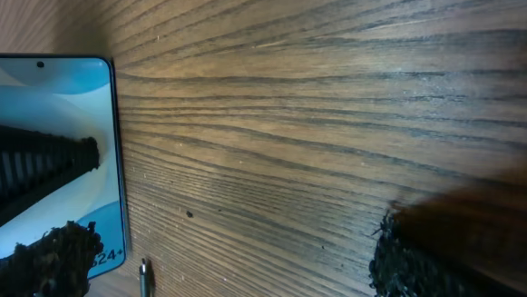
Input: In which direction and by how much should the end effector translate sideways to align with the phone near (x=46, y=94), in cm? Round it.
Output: 11 cm left
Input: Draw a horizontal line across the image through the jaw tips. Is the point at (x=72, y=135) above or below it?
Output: above
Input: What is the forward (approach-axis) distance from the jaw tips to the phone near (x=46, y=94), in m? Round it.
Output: 0.09 m
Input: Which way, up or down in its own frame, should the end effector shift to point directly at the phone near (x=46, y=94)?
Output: up
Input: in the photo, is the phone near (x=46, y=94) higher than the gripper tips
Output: yes
